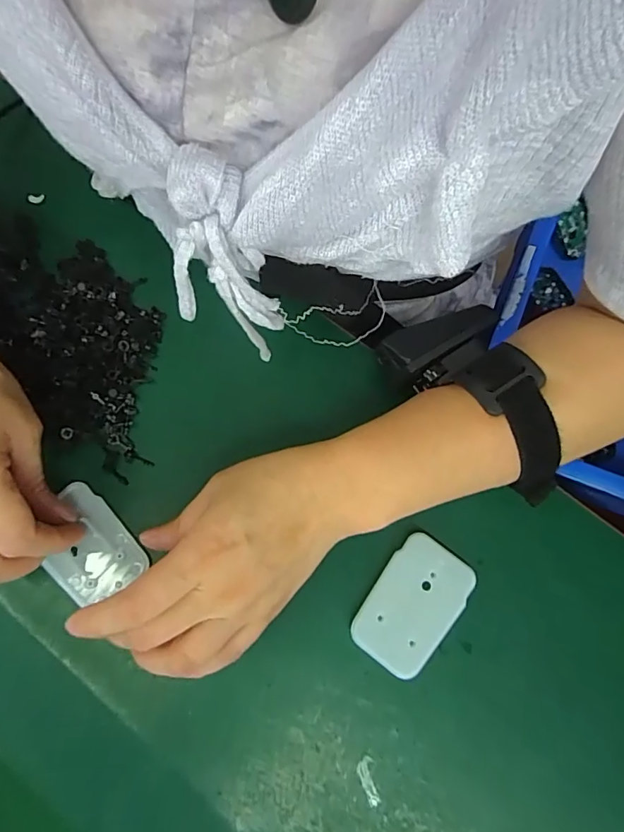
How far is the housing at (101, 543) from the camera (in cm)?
27.3
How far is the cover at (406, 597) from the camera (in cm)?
26.4
